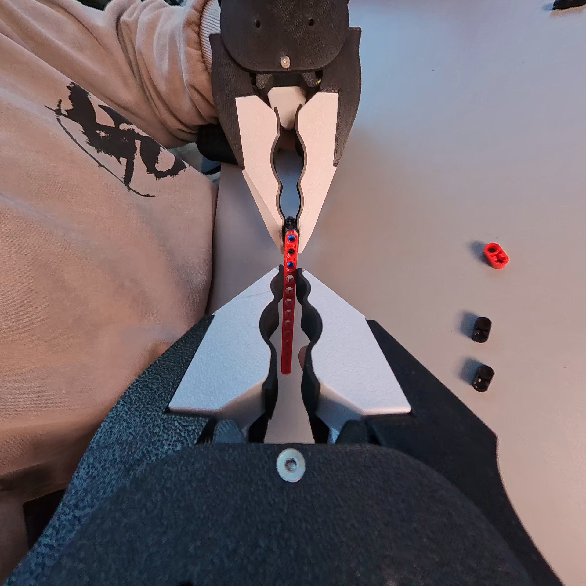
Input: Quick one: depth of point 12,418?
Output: About 18.4 cm.
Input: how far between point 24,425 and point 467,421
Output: About 29.2 cm.
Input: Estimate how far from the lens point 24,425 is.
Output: About 19.1 cm.
